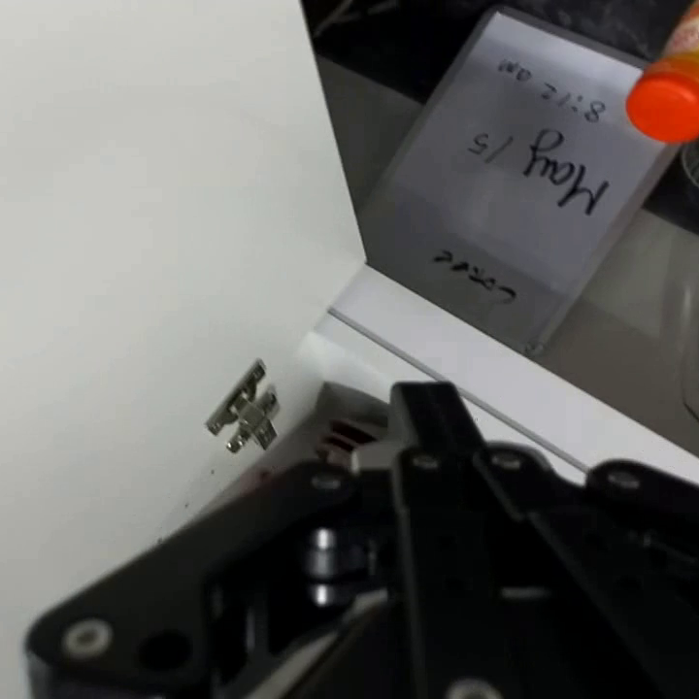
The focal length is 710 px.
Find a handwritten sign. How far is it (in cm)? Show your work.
Location: (529, 174)
Endpoints: (424, 110), (618, 236)
Size in the image = √((618 - 424)² + (236 - 110)²) = 231 px
Actual size ≈ 28.9 cm
Distance = focal length · actual size / size in the image = 710 · 28.9 / 231 = 88.8 cm
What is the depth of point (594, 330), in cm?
81.0
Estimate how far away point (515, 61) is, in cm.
86.7
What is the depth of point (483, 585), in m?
0.089
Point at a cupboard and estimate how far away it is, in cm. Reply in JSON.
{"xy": [501, 378], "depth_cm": 50.1}
